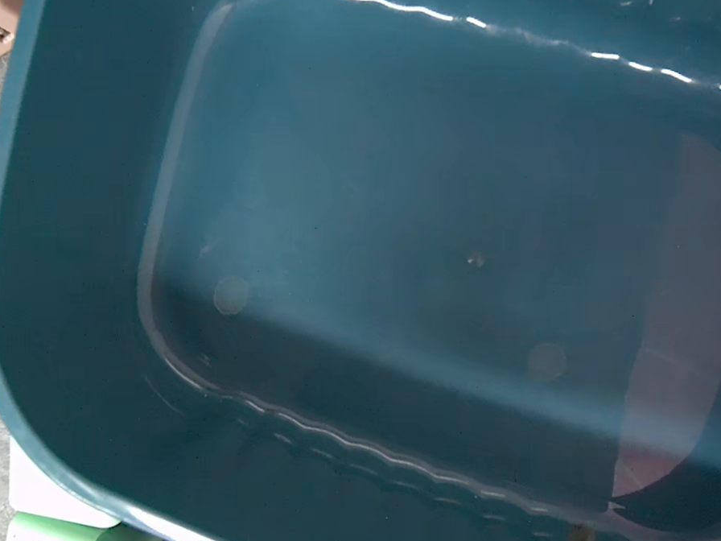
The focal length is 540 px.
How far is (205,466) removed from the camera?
0.482 feet

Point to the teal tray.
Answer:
(84, 476)

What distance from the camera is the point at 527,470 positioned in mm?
178

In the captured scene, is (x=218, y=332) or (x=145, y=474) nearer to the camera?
(x=145, y=474)

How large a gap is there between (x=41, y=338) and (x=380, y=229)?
0.107 m

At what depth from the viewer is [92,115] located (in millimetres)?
151

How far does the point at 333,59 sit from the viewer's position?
18.8 cm

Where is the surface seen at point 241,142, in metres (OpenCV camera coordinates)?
(-0.042, -0.041, 0.190)

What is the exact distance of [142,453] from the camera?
0.463ft

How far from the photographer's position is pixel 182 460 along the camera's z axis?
0.477 ft

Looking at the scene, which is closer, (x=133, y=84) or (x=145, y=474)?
(x=145, y=474)

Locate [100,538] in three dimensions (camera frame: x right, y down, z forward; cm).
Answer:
(-8.6, 8.2, 16.8)

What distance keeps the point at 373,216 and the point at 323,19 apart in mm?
64

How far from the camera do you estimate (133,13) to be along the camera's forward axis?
157mm

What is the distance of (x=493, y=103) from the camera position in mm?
183

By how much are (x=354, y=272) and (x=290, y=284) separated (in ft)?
0.074

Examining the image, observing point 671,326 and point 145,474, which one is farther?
point 671,326

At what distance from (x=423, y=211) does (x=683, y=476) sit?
115 millimetres
